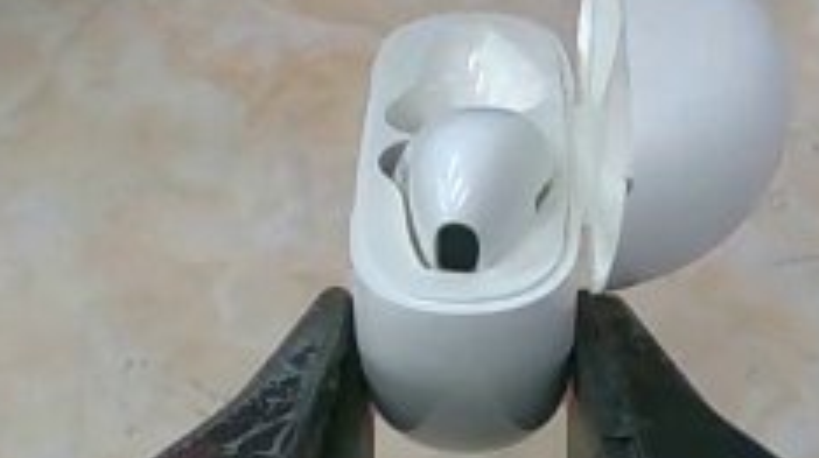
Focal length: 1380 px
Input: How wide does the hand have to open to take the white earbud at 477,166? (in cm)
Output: Around 1.3cm
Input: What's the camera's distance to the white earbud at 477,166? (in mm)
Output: Around 119mm
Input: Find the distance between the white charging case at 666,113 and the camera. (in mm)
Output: Around 112mm
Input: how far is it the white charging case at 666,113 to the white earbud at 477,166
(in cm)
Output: Around 1.8cm
